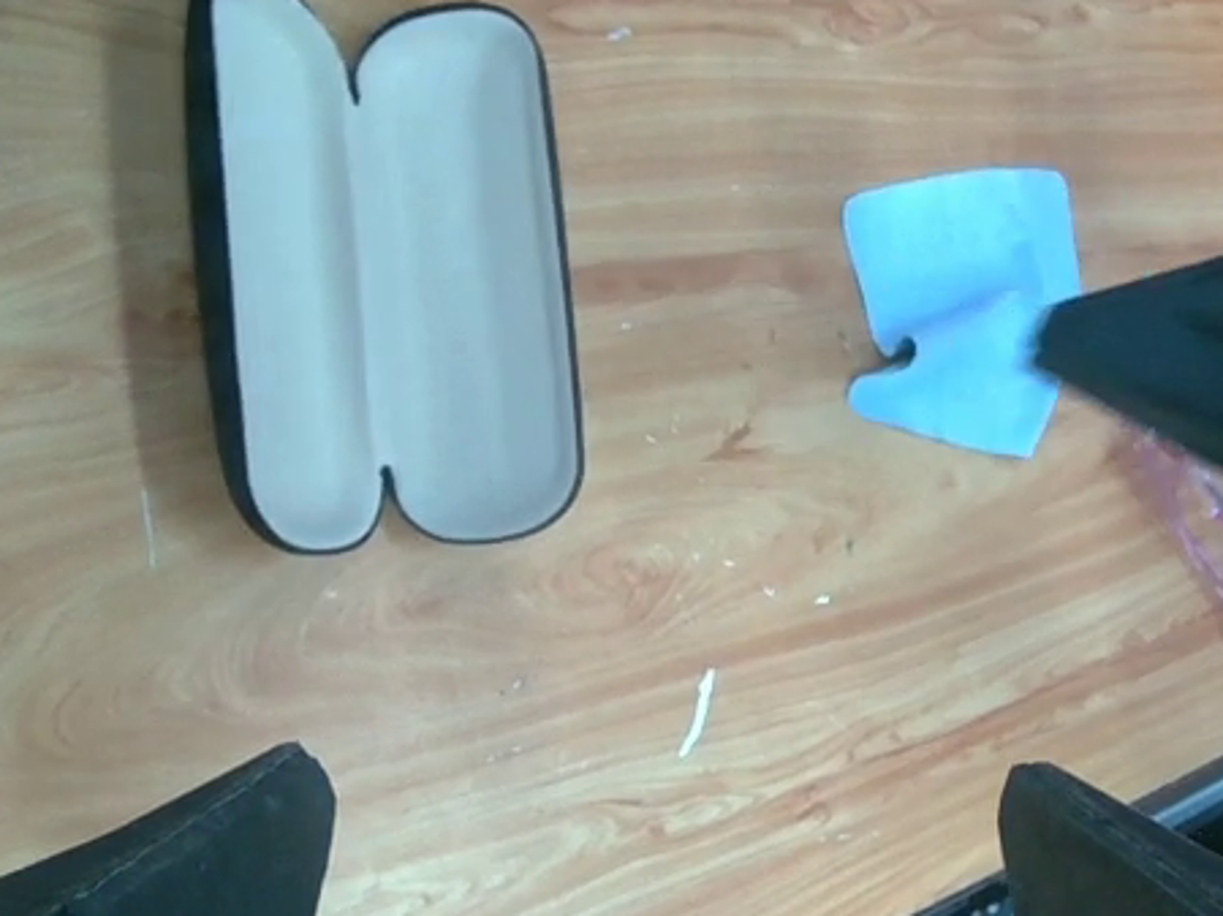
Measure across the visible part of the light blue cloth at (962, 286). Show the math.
True span ≈ 11.7 cm
Edge pixels: (958, 173), (970, 447)
Span in pixels = sqrt((970 - 958)^2 + (447 - 173)^2) = 274 px
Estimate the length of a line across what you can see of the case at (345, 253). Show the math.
True span ≈ 10.5 cm
Edge pixels: (196, 263), (562, 240)
Span in pixels = sqrt((562 - 196)^2 + (263 - 240)^2) = 367 px
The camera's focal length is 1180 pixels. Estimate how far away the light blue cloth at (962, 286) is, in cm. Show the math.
Distance from the camera = focal length * true span / span in pixels = 1180 * 11.7 / 274 = 50.4 cm
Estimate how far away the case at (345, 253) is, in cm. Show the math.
Distance from the camera = focal length * true span / span in pixels = 1180 * 10.5 / 367 = 33.8 cm
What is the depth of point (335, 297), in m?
0.355
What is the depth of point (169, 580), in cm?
33.4
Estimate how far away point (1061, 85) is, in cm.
53.8
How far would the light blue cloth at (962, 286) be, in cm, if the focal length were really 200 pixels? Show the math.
Distance from the camera = focal length * true span / span in pixels = 200 * 11.7 / 274 = 8.5 cm
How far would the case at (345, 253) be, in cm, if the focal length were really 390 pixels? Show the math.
Distance from the camera = focal length * true span / span in pixels = 390 * 10.5 / 367 = 11.2 cm
